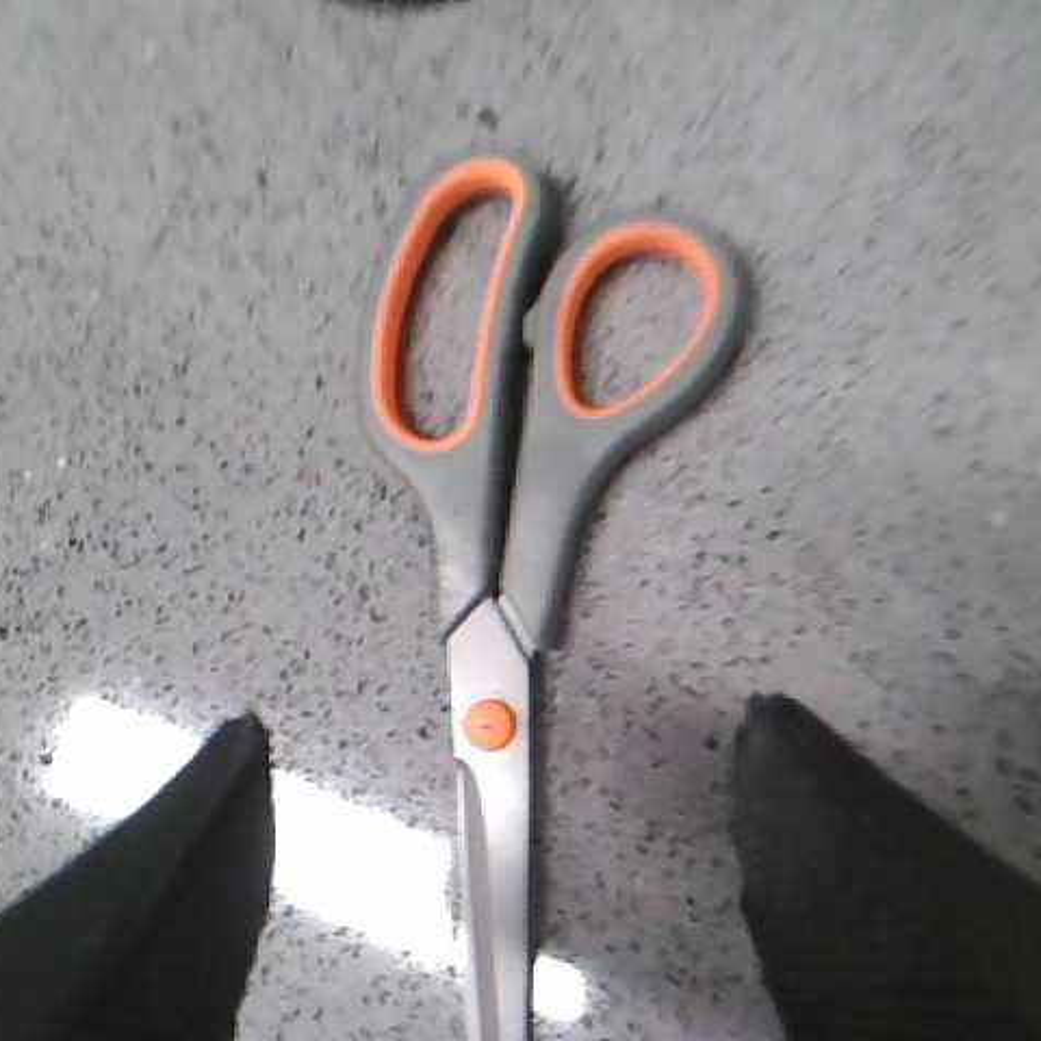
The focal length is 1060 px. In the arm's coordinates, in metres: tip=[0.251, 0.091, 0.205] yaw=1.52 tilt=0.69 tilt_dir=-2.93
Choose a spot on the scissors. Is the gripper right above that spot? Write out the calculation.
Scissors: at (508, 486)
Where the gripper would land: (619, 803)
Offset right in the image ≈ -0.017 m
Offset up in the image ≈ 0.061 m
Image right, in the arm's axes = (cos(yaw), sin(yaw)) = (cos(1.52), sin(1.52)) = (0.051, 0.999)
Image up, in the arm's axes = (-sin(yaw), cos(yaw)) = (-0.999, 0.051)
Move = offset right * image right + offset up * image up = -0.017 * (0.051, 0.999) + 0.061 * (-0.999, 0.051) = (-0.062, -0.014) m
New position = tip + move = (0.251, 0.091) + (-0.062, -0.014) = (0.189, 0.077) m
Length of the move = sqrt((-0.062)^2 + (-0.014)^2) = 0.064 m
Lined up (within 0.02 m)? 0.064 >= 0.02, so no
